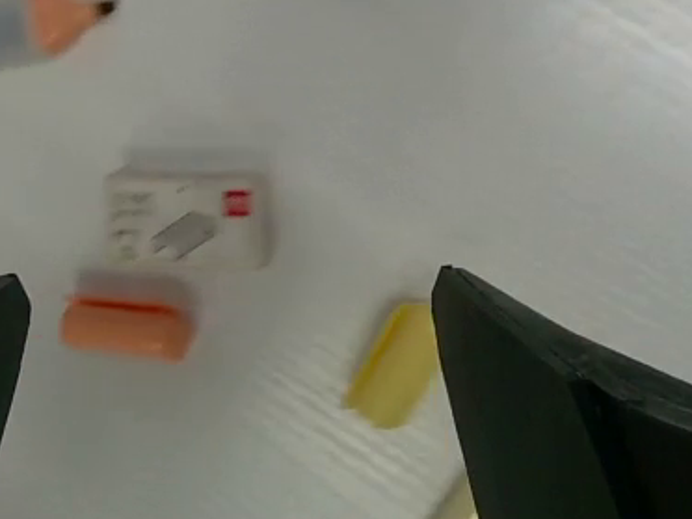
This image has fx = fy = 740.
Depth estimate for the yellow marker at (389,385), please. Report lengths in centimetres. Around 22.3 centimetres.
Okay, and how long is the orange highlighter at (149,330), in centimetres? Around 4.4 centimetres.
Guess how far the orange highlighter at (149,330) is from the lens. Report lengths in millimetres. Around 237 millimetres.
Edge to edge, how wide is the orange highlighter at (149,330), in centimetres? Around 1.7 centimetres.
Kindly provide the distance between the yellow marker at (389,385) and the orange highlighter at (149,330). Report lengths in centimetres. Around 7.8 centimetres.
